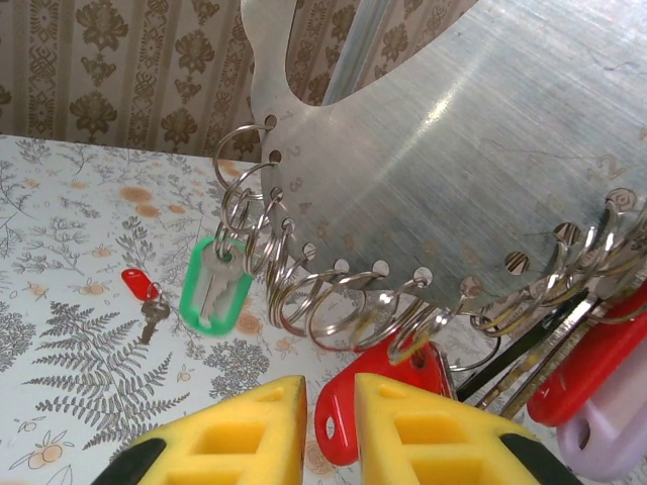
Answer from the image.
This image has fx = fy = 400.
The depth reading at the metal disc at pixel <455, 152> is 7.7 centimeters.
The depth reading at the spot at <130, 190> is 53.0 centimeters.
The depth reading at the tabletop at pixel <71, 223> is 42.9 centimeters.
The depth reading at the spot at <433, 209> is 7.9 centimeters.
